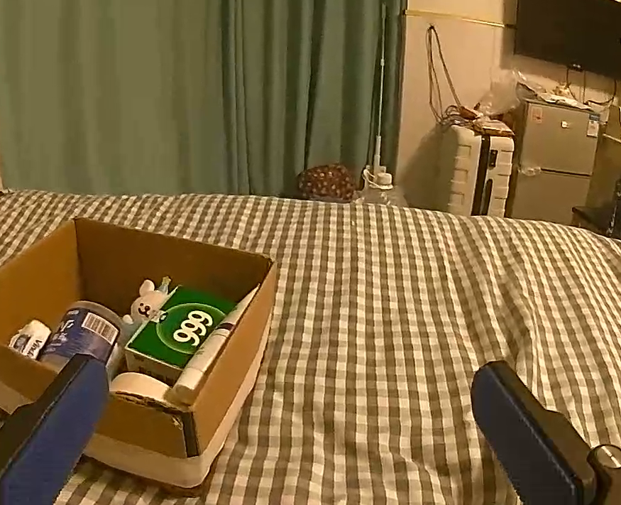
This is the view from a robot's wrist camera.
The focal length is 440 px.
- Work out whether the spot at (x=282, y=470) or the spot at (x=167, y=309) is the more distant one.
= spot at (x=167, y=309)
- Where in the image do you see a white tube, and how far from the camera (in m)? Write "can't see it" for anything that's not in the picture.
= (x=211, y=350), 0.286 m
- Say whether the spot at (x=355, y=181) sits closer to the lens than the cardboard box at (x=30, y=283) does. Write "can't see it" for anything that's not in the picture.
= Nope.
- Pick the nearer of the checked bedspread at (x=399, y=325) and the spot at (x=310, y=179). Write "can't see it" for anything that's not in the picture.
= checked bedspread at (x=399, y=325)
